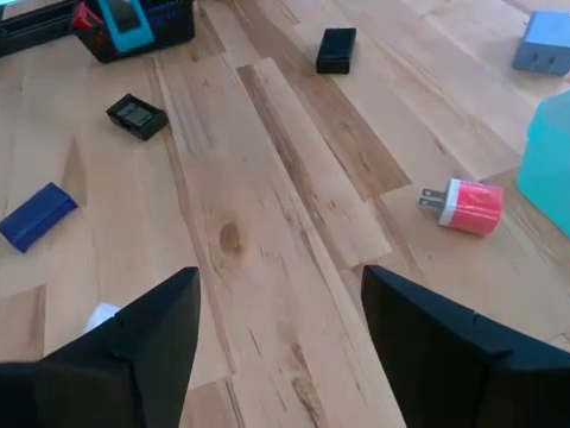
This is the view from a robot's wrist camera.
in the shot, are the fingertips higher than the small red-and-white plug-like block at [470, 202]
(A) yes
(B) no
(B)

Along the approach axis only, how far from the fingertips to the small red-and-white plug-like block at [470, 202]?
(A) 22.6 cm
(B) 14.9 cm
(B)

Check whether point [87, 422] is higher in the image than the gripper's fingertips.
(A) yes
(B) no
(B)

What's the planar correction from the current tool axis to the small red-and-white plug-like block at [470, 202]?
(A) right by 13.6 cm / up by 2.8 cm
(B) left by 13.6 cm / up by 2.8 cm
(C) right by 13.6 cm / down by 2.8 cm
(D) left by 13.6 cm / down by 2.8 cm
(C)

